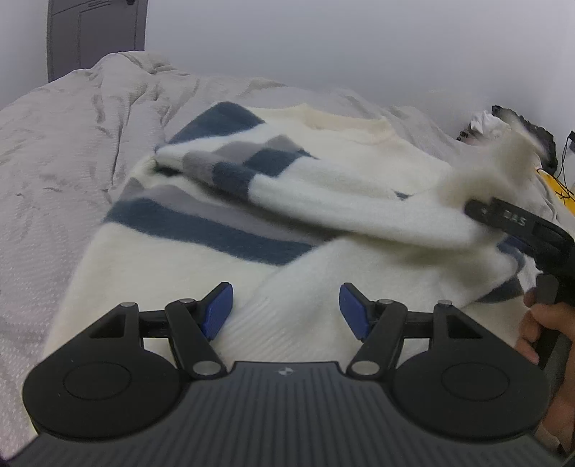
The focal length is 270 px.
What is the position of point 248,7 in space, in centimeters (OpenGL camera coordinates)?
(-18.7, 91.6, -83.5)

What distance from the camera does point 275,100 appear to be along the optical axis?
0.551 m

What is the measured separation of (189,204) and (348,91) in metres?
0.636

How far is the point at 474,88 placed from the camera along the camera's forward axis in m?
0.914

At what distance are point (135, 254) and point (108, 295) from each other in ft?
0.130

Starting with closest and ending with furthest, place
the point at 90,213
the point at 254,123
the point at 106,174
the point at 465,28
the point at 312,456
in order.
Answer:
the point at 312,456 → the point at 90,213 → the point at 106,174 → the point at 254,123 → the point at 465,28

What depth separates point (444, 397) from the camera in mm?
45

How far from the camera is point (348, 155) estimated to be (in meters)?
0.390

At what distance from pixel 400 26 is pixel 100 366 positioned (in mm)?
1248

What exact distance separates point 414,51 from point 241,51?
2.429ft

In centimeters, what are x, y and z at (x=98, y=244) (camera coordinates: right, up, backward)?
(-15.5, -1.4, -17.3)

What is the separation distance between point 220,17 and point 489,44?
120.2cm

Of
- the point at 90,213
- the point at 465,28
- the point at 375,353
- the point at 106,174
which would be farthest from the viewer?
the point at 465,28

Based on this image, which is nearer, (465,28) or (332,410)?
(332,410)

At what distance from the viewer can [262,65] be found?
3.322 feet

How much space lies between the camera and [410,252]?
0.679 feet

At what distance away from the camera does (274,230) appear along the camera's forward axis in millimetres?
237

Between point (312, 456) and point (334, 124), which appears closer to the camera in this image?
point (312, 456)

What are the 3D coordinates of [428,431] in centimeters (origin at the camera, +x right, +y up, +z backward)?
(2.7, -4.1, -3.7)

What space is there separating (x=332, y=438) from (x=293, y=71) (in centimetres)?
120.8

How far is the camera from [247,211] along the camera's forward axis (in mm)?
248

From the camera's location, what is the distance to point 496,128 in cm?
87.2
